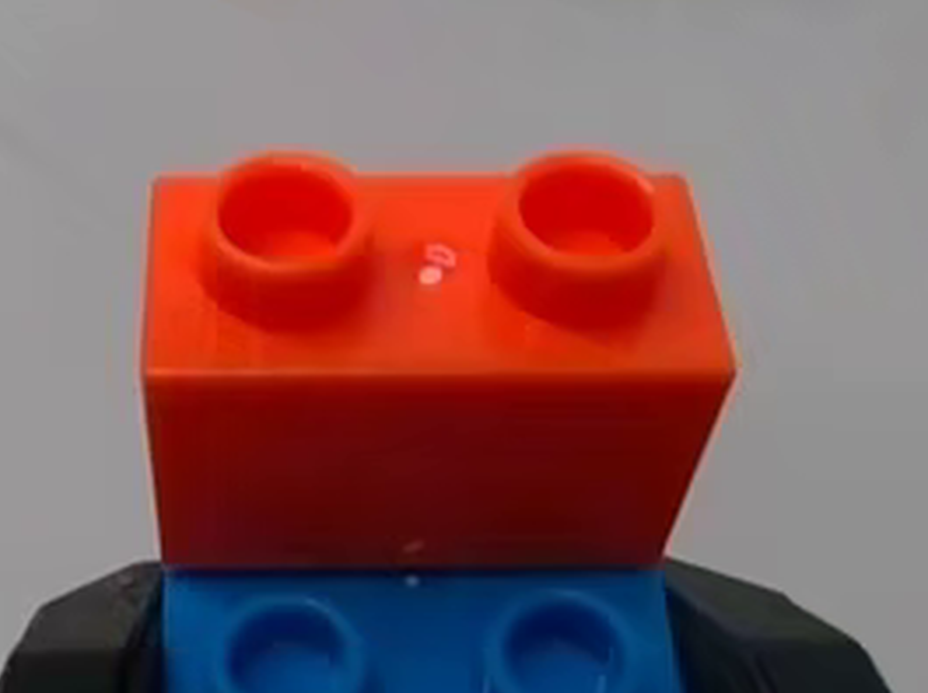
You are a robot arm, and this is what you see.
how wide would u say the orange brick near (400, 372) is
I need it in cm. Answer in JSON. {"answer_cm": 3.1}
